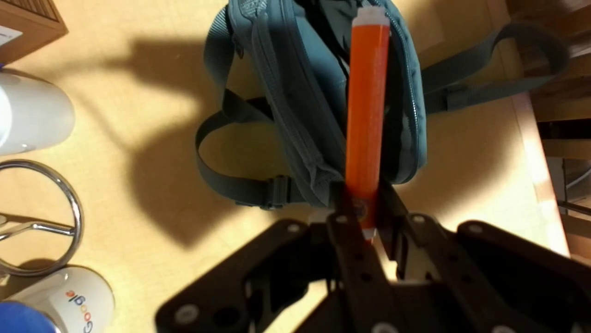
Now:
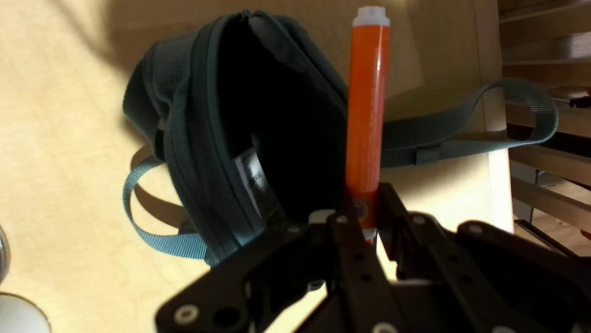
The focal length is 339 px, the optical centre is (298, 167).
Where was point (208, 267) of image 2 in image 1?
[262, 227]
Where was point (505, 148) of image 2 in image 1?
[526, 90]
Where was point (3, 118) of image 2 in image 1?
[91, 98]
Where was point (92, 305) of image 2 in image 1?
[154, 274]
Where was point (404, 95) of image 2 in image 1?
[429, 50]
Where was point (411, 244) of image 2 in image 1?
on the gripper
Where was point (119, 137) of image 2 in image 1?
[187, 107]
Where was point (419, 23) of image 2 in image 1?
out of view
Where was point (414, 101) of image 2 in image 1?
[439, 55]
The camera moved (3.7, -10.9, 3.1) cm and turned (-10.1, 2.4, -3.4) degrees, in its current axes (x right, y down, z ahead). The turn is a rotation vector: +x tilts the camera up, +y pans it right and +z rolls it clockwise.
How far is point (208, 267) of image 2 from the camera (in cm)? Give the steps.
Match in image 1: (262, 227)
Lens distortion: small
Without the rotation = (262, 227) rotated by (10.1, -2.4, 3.4) degrees = (246, 164)
Disparity in y = 164 - 267 = -103 px
Pixels from centre = 164 - 167 = -3 px
Depth = (focal length * move down - pixels from centre * move ahead) / disparity = (339 * (-10.9) - (-3) * 3.1) / (-103) = (-3695.1 - (-9.3)) / (-103) = -3685.8 / (-103) = 35.8 cm
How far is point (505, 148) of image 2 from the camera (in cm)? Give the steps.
Match in image 1: (526, 90)
Lens distortion: small
Without the rotation = (526, 90) rotated by (10.1, -2.4, 3.4) degrees = (523, 41)
Disparity in y = 41 - 148 = -107 px
Pixels from centre = 41 - 167 = -126 px
Depth = (focal length * move down - pixels from centre * move ahead) / disparity = (339 * (-10.9) - (-126) * 3.1) / (-107) = (-3695.1 - (-390.6)) / (-107) = -3304.5 / (-107) = 30.9 cm
